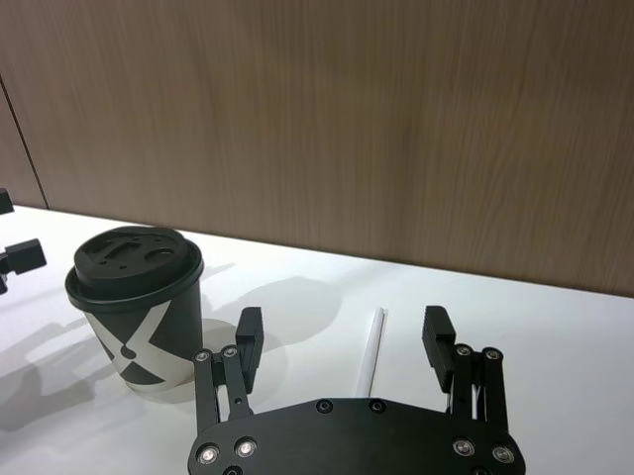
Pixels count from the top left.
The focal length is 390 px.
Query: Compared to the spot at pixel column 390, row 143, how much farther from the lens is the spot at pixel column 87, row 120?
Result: around 118 mm
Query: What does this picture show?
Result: It shows an open black gripper in front of a thin white stick on a white table, with a lidded cup to the left and a wood-grain panel behind.
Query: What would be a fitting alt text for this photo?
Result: A black robot gripper over a white table with a lidded paper cup and a thin white stick.
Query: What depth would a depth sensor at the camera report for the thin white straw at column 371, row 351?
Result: around 325 mm
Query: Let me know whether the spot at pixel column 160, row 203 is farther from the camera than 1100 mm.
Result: no
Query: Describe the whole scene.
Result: A black two-fingered gripper reaches in from the bottom edge over a white tabletop. A dark and white patterned cup with a black lid stands on the left, and a thin white straw-like stick lies between the gripper's fingers. Behind the table is a brown wood-grain panel, and part of another black device shows at the left edge.
